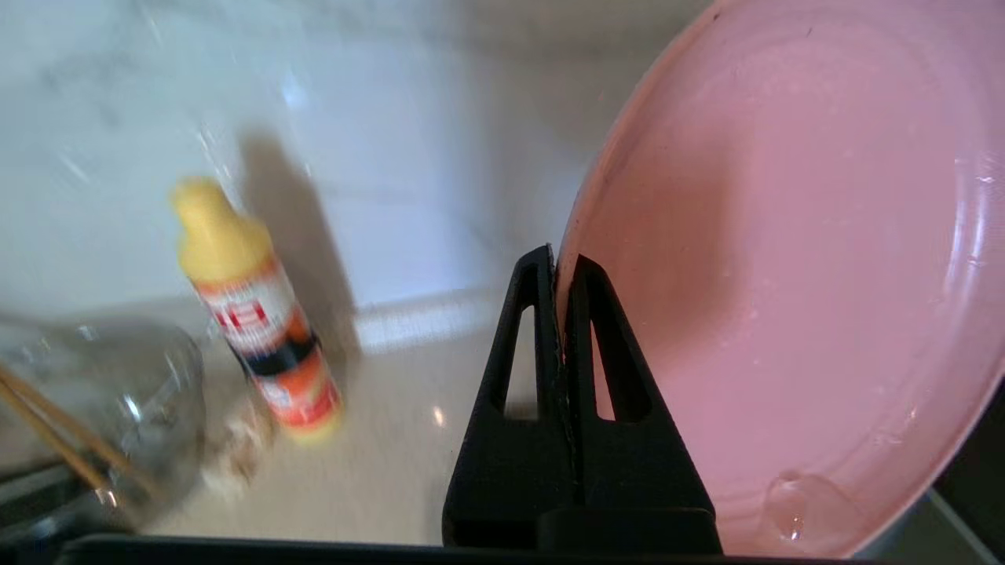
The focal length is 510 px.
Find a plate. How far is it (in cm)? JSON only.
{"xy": [786, 275], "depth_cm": 18.1}
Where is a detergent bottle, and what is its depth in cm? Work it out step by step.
Position in the image: (252, 315)
Endpoints: (219, 326), (290, 283)
Size in the image = √((290 - 219)² + (326 - 283)²) = 83 px
Actual size ≈ 5.2 cm
Depth = focal length × actual size / size in the image = 510 × 5.2 / 83 = 32.0 cm
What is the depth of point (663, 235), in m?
0.159
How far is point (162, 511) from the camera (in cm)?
38.2
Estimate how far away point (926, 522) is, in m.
0.564
